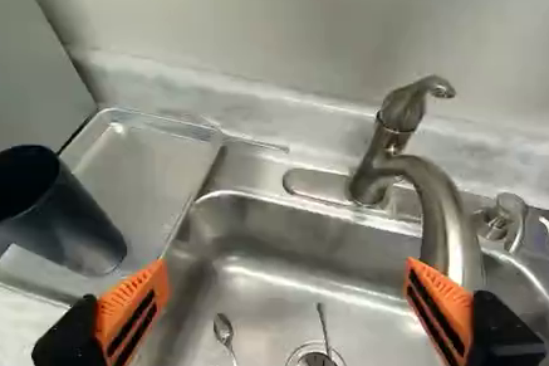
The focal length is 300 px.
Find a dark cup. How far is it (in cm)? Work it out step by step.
Location: (53, 214)
Endpoints: (28, 249), (70, 171)
Span in the image = √((70 - 28)² + (249 - 171)²) = 89 px
Real span ≈ 9.0 cm
Distance from the camera = focal length × real span / span in the image = 300 × 9.0 / 89 = 30.3 cm
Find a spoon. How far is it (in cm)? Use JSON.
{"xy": [222, 327], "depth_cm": 55.6}
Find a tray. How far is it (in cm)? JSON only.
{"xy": [153, 167], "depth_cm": 49.9}
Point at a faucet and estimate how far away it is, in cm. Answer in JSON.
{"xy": [442, 216], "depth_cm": 22.9}
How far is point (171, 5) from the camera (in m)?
0.41
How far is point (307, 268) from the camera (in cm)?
58.9
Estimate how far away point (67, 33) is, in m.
0.49
